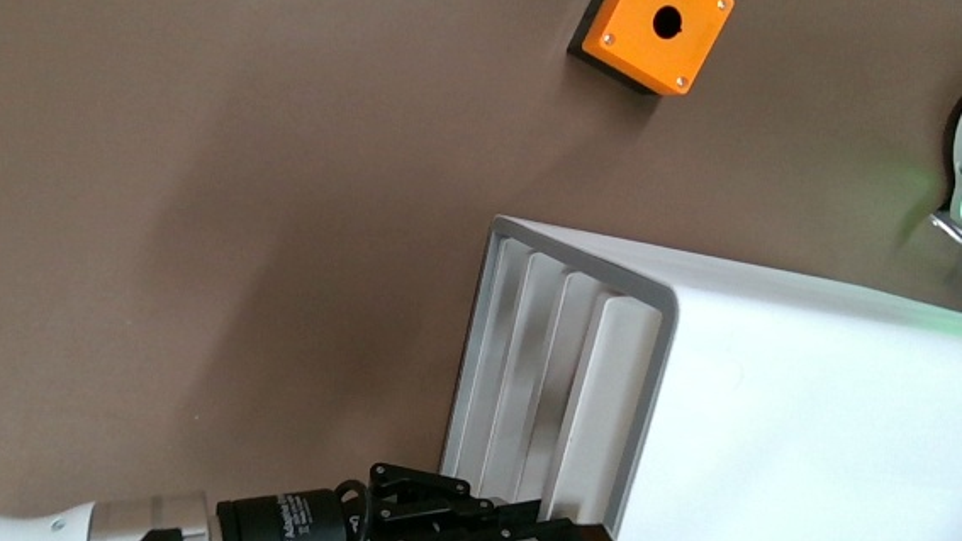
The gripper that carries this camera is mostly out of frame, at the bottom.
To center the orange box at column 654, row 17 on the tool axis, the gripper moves 17.3 centimetres to the right and 21.9 centimetres up.
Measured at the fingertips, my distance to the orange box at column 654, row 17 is 41.9 centimetres.
